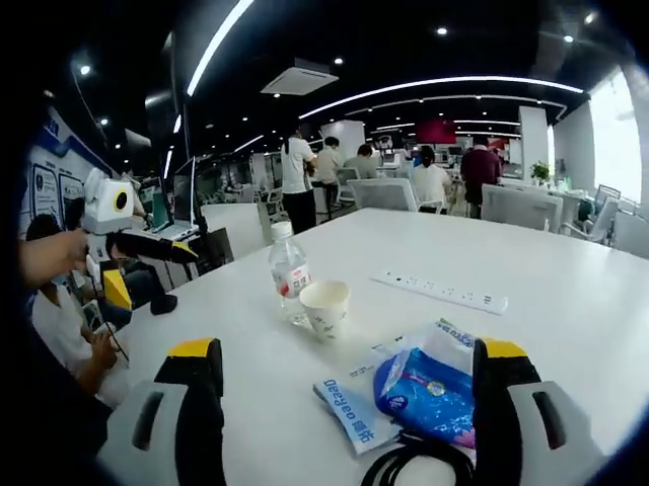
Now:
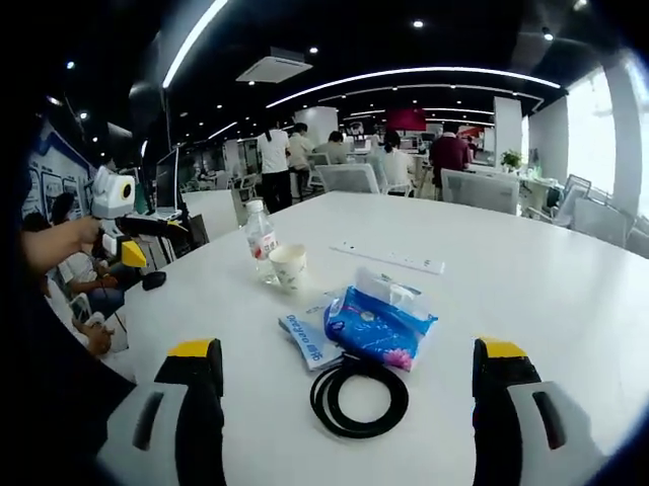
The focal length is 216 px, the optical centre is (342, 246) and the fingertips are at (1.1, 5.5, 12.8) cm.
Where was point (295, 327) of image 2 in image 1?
[337, 399]
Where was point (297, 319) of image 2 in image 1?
[338, 385]
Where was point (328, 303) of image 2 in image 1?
[378, 362]
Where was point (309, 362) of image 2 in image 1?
[357, 446]
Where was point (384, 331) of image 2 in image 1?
[459, 408]
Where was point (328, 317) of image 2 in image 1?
[382, 387]
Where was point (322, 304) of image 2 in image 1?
[371, 363]
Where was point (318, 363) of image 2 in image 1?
[369, 447]
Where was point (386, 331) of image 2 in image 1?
[461, 409]
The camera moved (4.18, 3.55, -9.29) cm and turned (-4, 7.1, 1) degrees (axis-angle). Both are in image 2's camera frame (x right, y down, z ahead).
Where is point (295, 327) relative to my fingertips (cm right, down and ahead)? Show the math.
Match in image 1: (337, 399)
Lens distortion: too large to triangulate
Estimated depth ~ 30.0 cm
Right of the camera ~ -7.0 cm
Down from the camera ~ 12.1 cm
From the fingertips = (right, down, depth) - fingertips = (-7.0, 12.1, 30.0) - (1.1, 5.5, 12.8) = (-8.1, 6.6, 17.2) cm
Between the fingers? no
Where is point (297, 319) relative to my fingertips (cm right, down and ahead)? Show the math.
Match in image 1: (338, 385)
Lens distortion: too large to triangulate
Estimated depth ~ 31.8 cm
Right of the camera ~ -7.0 cm
Down from the camera ~ 11.4 cm
From the fingertips = (right, down, depth) - fingertips = (-7.0, 11.4, 31.8) - (1.1, 5.5, 12.8) = (-8.1, 5.9, 19.0) cm
Between the fingers? no
